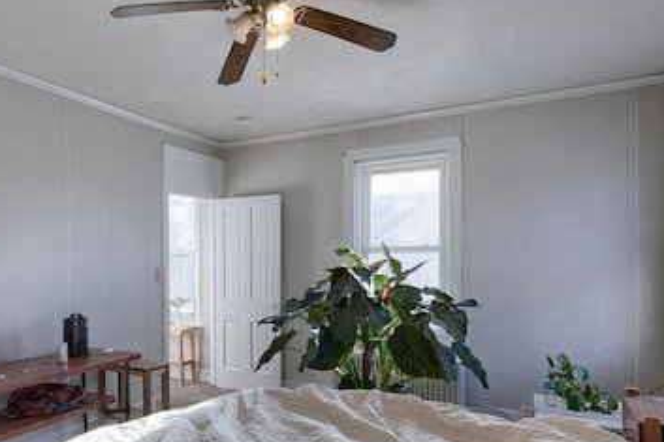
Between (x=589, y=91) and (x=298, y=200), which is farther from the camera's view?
(x=298, y=200)

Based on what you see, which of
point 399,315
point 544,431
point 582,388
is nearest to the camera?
point 544,431

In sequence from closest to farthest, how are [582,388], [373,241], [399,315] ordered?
[399,315] → [582,388] → [373,241]

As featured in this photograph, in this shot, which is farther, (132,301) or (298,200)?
(298,200)

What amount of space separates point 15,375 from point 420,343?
229 cm

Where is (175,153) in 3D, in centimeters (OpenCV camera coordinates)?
(-147, -62, 452)

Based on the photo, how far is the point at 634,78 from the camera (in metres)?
3.88

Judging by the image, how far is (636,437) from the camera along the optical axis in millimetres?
2227

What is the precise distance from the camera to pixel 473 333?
4.19 m

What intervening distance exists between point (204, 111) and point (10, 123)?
1513 mm

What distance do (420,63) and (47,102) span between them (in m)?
2.51

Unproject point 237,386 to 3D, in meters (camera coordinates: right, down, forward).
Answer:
(-0.95, 1.65, 4.76)

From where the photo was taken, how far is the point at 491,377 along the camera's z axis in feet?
13.4

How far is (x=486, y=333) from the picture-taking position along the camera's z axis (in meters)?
4.14

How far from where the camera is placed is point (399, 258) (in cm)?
454

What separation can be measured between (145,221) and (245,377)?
182 cm

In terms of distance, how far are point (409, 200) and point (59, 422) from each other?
326 centimetres

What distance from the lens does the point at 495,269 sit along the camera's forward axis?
13.7 ft

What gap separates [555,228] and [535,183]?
0.37m

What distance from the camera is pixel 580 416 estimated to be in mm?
3273

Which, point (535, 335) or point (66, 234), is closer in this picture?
point (66, 234)

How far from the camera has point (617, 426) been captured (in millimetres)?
3133

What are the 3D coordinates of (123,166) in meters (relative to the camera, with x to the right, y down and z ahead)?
(-1.73, -0.45, 3.91)
